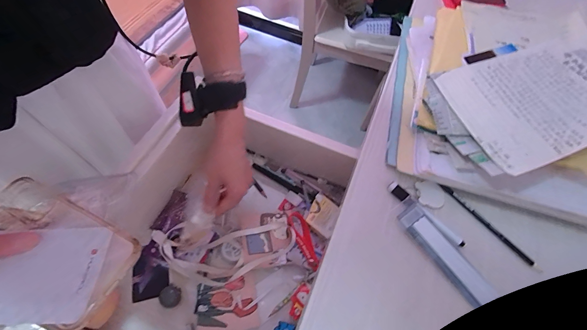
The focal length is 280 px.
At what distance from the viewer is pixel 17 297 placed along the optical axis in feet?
0.733

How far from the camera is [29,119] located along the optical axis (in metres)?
0.395

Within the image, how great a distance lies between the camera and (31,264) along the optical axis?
24.2 cm

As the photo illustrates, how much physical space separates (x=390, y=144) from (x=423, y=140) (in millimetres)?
44

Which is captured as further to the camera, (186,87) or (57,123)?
(57,123)

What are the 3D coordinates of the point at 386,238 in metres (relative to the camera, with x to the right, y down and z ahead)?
(0.112, 0.088, 0.340)

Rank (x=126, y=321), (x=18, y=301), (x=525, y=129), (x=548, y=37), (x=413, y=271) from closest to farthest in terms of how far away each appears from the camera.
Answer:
1. (x=18, y=301)
2. (x=413, y=271)
3. (x=525, y=129)
4. (x=126, y=321)
5. (x=548, y=37)

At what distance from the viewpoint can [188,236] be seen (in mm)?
435

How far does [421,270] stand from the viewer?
325 mm

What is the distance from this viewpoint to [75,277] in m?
0.237

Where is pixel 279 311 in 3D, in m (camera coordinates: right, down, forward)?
(-0.022, 0.221, 0.426)

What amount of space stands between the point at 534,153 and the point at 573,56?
0.191m

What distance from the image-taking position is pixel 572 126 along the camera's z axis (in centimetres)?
35.9

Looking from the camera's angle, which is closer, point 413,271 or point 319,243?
point 413,271

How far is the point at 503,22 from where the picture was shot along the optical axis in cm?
50.1

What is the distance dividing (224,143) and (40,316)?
0.253m

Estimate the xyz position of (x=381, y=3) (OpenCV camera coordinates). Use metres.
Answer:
(0.337, -0.618, 1.077)

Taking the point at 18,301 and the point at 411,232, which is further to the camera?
the point at 411,232

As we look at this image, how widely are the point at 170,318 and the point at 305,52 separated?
996 millimetres

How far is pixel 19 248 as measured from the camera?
0.248 m

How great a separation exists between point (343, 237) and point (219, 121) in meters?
0.227

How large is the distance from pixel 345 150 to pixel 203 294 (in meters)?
0.313

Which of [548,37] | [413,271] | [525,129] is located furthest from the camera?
[548,37]
